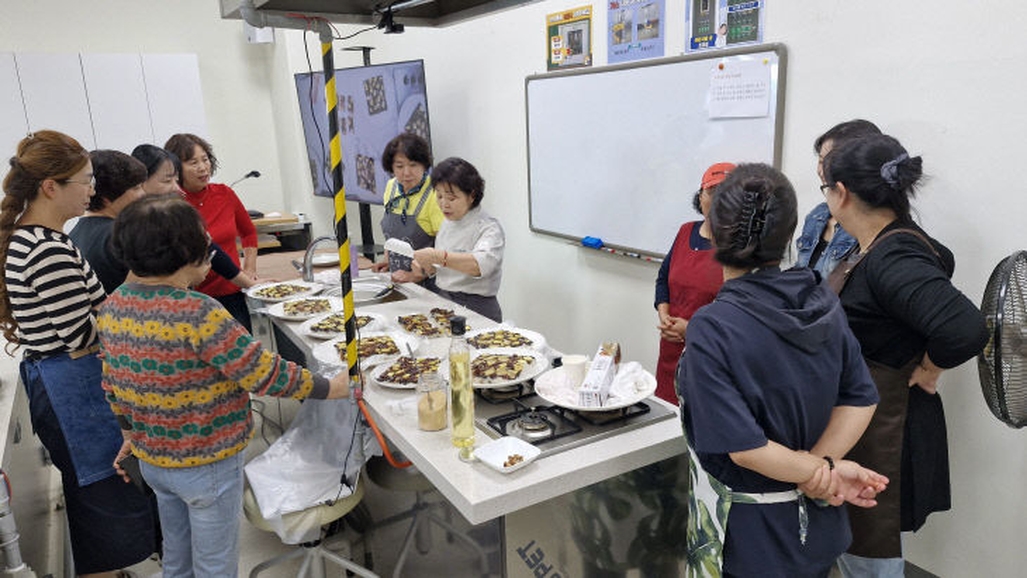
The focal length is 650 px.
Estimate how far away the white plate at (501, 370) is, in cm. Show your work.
Opposite edges: (439, 368), (548, 368)
Real span ~ 29.4 cm
Span in pixels = 548 - 439 = 109 px
Distance = focal length * real span / span in pixels = 650 * 29.4 / 109 = 175.3 cm
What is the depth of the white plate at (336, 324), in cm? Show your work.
Opposite edges: (304, 332), (380, 316)
Real span ~ 27.6 cm
Span in pixels = sqrt((380 - 304)**2 + (332 - 316)**2) = 78 px
Distance = focal length * real span / span in pixels = 650 * 27.6 / 78 = 230.0 cm
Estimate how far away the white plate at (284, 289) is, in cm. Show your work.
Opposite edges: (246, 295), (322, 287)
Real span ~ 33.6 cm
Span in pixels = sqrt((322 - 246)**2 + (295 - 287)**2) = 76 px
Distance = focal length * real span / span in pixels = 650 * 33.6 / 76 = 287.4 cm
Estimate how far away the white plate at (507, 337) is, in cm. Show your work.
Opposite edges: (467, 336), (544, 338)
Real span ~ 24.8 cm
Span in pixels = sqrt((544 - 467)**2 + (338 - 336)**2) = 77 px
Distance = focal length * real span / span in pixels = 650 * 24.8 / 77 = 209.4 cm
